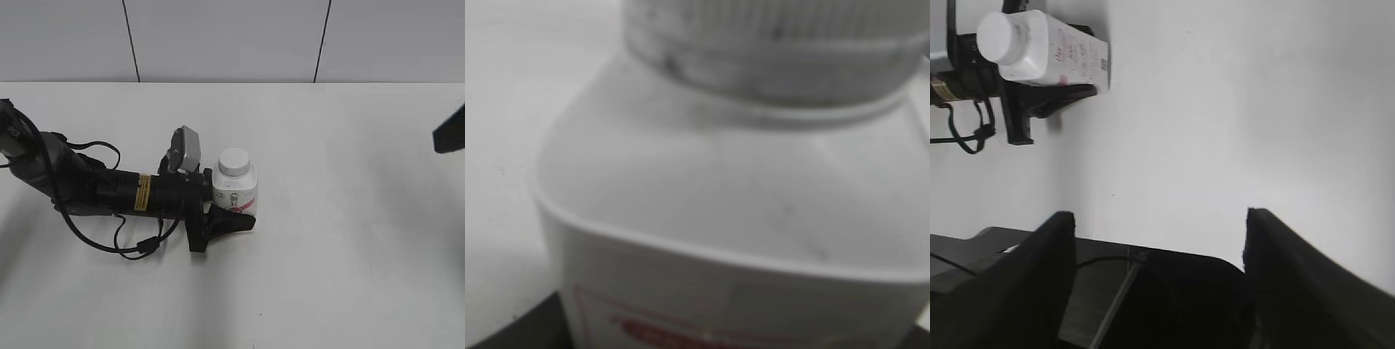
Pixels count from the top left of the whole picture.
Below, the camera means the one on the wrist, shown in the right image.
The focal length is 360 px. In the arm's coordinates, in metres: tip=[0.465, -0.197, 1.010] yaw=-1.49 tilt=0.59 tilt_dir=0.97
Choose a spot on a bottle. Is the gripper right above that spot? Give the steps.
Bottle: pixel (1047, 52)
Spot straight below the gripper: (1271, 172)
Error right in the image ≈ -0.171 m
Error up in the image ≈ 0.105 m
Image right, in the arm's axes = (cos(yaw), sin(yaw)) = (cos(-1.49), sin(-1.49)) = (0.081, -0.997)
Image up, in the arm's axes = (-sin(yaw), cos(yaw)) = (0.997, 0.081)
Move = error right * image right + error up * image up = -0.171 * (0.081, -0.997) + 0.105 * (0.997, 0.081) = (0.091, 0.179) m
New position = tip + move = (0.465, -0.197) + (0.091, 0.179) = (0.556, -0.018) m
Length of the move = sqrt(0.091^2 + 0.179^2) = 0.201 m
Lined up (within 0.02 m)? 0.201 >= 0.02, so no
